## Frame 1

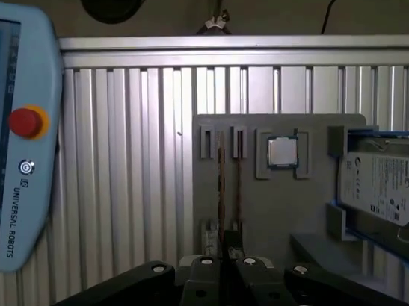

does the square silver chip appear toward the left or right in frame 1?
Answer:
right
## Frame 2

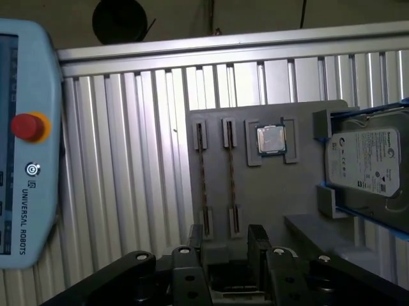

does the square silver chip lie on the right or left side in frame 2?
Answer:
right
